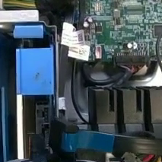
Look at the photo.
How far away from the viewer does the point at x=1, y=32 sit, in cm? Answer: 17.9cm.
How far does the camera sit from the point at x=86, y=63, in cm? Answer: 31.6cm.
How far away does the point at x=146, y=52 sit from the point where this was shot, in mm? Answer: Depth: 317mm.
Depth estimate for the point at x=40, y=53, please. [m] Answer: Roughly 0.169m from the viewpoint.
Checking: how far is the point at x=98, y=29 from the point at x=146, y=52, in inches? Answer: Close to 2.1in.
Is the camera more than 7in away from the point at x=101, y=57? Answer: yes
